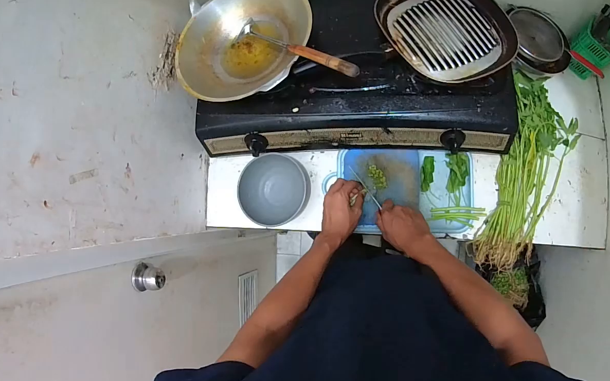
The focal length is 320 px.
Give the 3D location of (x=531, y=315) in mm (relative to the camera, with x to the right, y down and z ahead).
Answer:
(864, 449, 912)

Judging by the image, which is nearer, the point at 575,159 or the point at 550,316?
the point at 575,159

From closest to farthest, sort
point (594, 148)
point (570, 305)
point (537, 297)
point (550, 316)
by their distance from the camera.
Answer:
point (594, 148) → point (570, 305) → point (550, 316) → point (537, 297)

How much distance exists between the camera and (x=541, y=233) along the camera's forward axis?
604mm

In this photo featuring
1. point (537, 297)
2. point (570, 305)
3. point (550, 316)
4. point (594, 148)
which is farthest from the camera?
point (537, 297)

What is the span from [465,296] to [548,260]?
2.489 ft

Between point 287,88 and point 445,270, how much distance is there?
470 mm

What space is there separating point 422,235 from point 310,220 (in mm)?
278

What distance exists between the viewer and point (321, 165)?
75.2 cm

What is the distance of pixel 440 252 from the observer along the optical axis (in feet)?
1.653

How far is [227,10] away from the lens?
24.69 inches

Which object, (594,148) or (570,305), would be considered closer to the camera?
(594,148)

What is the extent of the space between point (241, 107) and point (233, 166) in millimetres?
201

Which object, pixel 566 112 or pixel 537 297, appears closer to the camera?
pixel 566 112

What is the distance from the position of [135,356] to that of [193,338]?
0.896 ft

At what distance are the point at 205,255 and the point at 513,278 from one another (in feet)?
3.549

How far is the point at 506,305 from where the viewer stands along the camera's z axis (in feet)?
1.159

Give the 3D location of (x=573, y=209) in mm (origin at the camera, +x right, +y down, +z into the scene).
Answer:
(671, 14, 586)

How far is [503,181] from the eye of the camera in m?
0.622

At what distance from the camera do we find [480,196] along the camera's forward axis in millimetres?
657

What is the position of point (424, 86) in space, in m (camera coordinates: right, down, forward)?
(0.234, -0.219, 0.589)

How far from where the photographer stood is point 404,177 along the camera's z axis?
0.675m

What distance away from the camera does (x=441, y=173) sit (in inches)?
26.59
